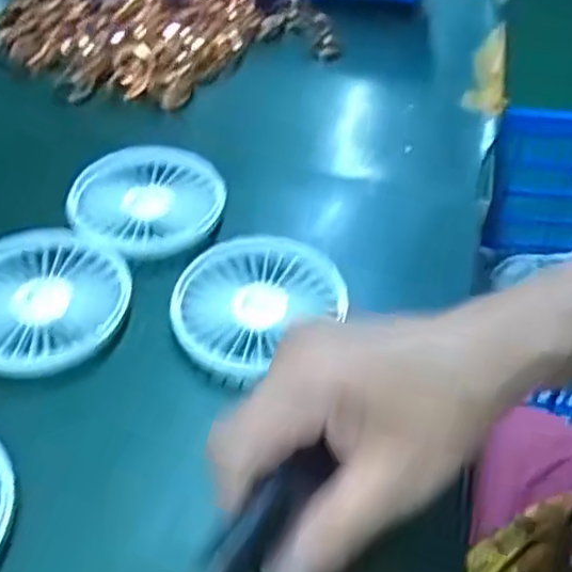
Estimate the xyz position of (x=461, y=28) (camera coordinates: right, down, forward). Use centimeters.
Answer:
(14.9, -21.9, 61.2)

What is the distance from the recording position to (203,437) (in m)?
0.361

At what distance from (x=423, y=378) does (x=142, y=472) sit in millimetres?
166

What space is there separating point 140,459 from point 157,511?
29mm

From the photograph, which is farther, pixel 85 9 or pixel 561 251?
pixel 561 251

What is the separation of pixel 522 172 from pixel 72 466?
1018 millimetres

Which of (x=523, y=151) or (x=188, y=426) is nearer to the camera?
(x=188, y=426)

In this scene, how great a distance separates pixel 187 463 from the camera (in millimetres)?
353

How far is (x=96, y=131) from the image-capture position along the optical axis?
0.563m

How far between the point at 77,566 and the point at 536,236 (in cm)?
112.1

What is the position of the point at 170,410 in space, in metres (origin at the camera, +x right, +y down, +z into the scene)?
(-0.059, 0.063, 0.369)

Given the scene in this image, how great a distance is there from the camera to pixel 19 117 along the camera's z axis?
55.1 cm

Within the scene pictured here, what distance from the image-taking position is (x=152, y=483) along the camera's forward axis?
1.130 ft

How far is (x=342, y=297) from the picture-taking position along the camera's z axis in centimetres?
38.0

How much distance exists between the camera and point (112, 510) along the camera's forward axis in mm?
332

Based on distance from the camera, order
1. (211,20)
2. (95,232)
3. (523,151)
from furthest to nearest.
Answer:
(523,151) → (211,20) → (95,232)

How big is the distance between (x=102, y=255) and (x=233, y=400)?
10.6 cm

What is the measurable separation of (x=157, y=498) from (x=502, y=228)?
1040 millimetres

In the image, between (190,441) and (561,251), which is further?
(561,251)

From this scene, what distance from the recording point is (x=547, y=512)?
1.562 feet

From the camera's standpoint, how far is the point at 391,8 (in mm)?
615

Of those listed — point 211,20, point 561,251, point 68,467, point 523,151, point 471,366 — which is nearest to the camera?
point 471,366

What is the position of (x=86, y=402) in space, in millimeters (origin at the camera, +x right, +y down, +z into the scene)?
(-100, 59, 365)
